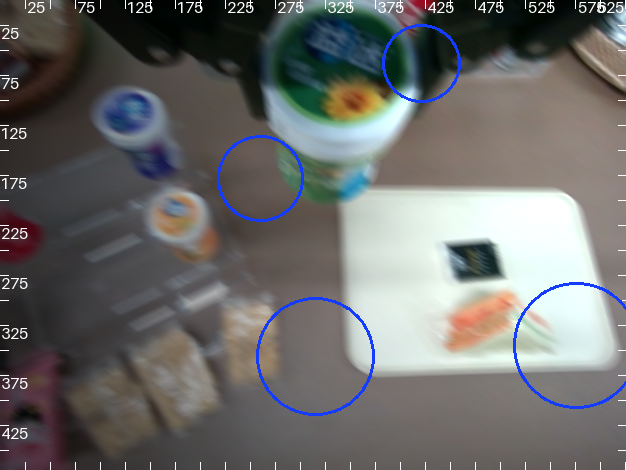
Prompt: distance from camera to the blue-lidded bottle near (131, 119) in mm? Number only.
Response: 329

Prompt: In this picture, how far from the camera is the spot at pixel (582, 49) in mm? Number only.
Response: 677

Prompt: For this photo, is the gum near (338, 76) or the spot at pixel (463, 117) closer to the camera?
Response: gum near (338, 76)

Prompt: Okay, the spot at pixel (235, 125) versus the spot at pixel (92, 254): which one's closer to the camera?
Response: spot at pixel (92, 254)

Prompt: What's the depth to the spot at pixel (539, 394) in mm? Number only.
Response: 506

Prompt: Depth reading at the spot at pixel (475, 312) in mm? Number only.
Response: 481

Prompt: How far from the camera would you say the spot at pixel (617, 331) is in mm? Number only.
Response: 541

